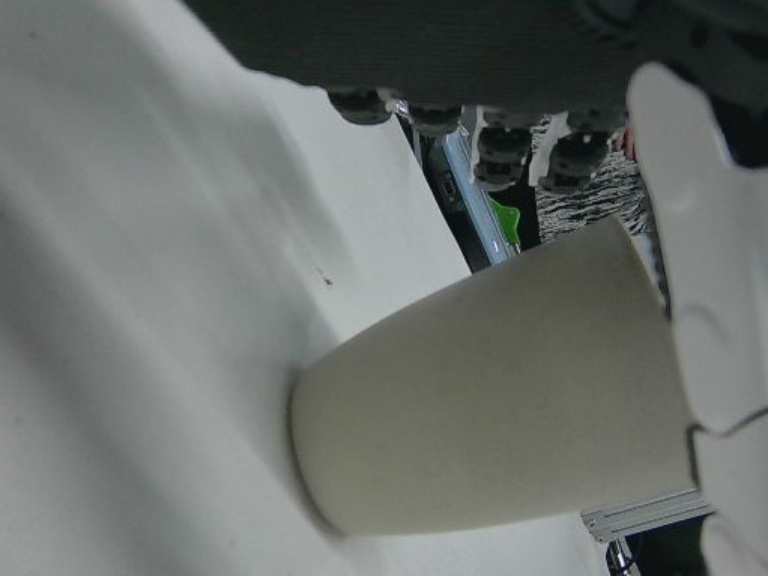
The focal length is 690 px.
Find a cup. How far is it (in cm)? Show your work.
Position in the image: (505, 387)
Edge pixels: (445, 290), (528, 518)
Size in pixels = sqrt((528 - 445)^2 + (518 - 290)^2) = 243 px
True size: about 6.3 cm
Depth = focal length * true size / size in pixels = 690 * 6.3 / 243 = 17.9 cm
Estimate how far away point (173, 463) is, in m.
0.146
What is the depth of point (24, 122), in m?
0.138
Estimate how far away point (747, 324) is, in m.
0.087
